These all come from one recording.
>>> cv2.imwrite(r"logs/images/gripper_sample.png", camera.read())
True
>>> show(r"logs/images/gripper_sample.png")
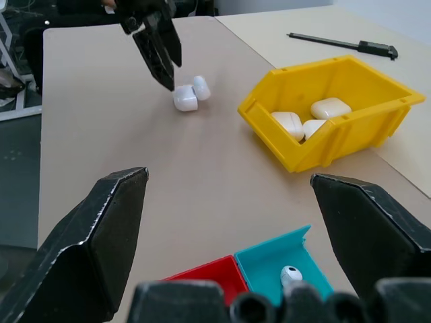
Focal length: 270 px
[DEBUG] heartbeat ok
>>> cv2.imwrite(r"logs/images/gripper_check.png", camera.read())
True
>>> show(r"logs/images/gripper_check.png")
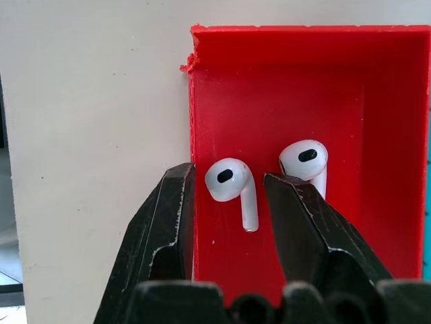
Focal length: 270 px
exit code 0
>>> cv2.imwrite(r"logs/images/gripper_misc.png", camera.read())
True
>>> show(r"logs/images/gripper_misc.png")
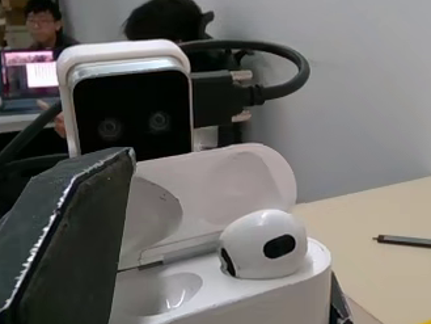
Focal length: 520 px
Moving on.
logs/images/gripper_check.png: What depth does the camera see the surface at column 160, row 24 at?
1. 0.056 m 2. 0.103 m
2
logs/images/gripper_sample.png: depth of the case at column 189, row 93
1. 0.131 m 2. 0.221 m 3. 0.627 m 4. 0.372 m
4
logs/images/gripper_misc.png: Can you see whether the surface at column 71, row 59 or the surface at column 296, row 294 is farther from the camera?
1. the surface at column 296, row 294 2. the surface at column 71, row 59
2
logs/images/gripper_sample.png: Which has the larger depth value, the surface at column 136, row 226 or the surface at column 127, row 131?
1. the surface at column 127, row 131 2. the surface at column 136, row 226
1
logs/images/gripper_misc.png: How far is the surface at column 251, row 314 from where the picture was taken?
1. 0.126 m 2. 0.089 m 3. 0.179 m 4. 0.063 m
1
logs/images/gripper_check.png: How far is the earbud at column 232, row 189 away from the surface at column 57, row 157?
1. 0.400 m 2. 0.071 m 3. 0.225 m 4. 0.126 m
2
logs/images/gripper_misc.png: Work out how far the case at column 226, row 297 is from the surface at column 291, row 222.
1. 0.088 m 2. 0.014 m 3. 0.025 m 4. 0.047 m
3
